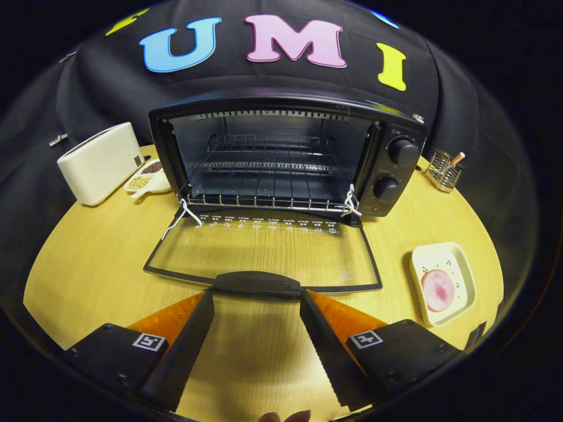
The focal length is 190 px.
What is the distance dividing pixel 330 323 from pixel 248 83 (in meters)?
0.756

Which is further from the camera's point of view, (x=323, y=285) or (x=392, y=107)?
(x=392, y=107)

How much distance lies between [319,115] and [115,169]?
1.452ft

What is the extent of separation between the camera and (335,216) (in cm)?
24.3

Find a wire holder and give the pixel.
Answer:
(444, 170)

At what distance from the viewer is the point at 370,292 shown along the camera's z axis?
0.169 meters

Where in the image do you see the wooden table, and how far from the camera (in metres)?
(97, 264), 0.179 metres

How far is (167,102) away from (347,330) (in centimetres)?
85.4

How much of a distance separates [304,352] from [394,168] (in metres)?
0.228

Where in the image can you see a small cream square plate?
[455, 264]

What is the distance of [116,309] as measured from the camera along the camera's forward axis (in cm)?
13.4

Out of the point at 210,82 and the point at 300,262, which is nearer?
the point at 300,262

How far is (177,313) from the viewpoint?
0.093 metres

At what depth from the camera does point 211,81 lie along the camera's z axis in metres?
0.508

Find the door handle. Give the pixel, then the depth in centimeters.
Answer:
(257, 282), 17.9 centimeters

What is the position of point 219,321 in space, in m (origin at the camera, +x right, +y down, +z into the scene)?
(-0.055, 0.121, 0.147)

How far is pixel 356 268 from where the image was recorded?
193 mm

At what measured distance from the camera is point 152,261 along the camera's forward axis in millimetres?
191

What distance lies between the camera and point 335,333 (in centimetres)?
7.8

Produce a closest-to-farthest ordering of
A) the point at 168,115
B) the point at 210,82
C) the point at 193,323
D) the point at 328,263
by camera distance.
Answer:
the point at 193,323, the point at 168,115, the point at 328,263, the point at 210,82

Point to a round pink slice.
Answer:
(438,289)

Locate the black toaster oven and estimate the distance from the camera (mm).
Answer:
(402,176), 189 mm

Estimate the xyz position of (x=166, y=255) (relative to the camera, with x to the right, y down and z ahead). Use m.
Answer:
(-0.141, 0.063, 0.201)
